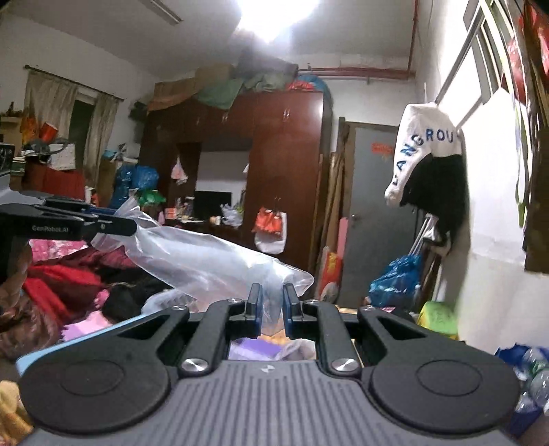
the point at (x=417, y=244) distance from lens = 1657 millimetres
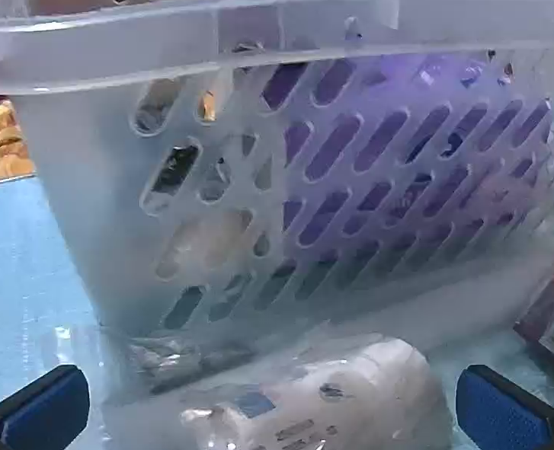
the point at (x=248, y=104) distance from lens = 152 millimetres
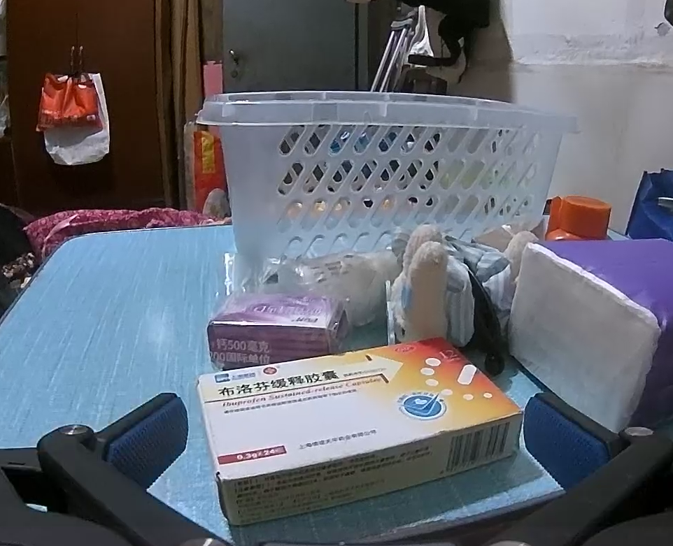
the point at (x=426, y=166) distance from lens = 351 millimetres
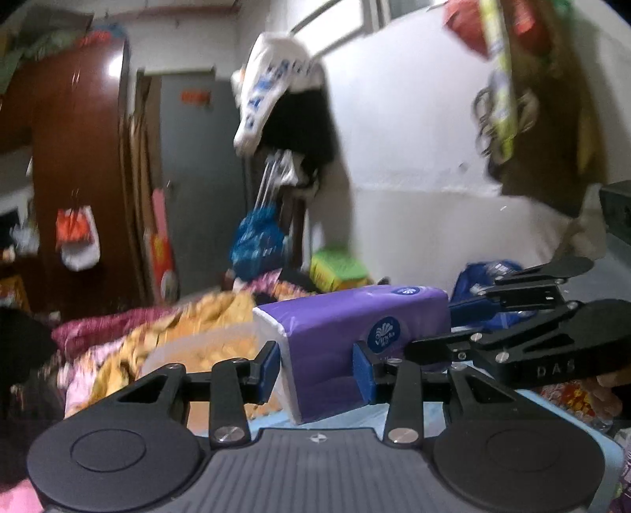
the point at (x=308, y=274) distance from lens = 1330 millimetres
